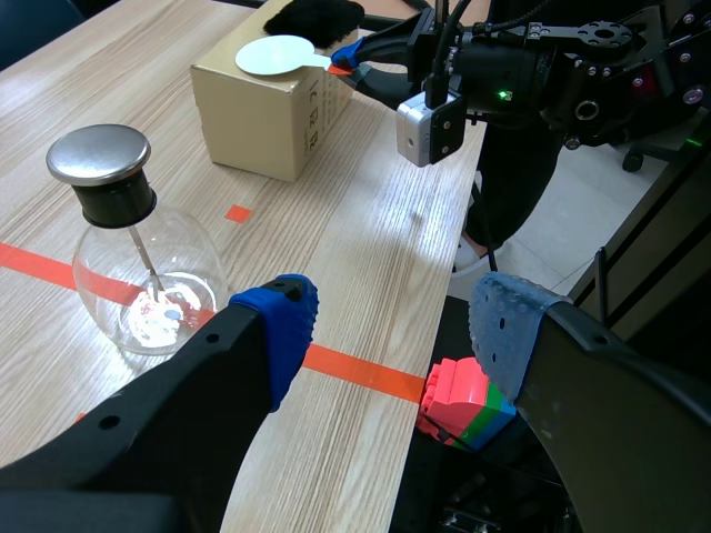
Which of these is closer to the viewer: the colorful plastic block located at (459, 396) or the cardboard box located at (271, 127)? colorful plastic block
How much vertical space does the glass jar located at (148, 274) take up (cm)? 15.3
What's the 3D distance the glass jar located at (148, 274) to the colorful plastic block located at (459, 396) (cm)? 20.9
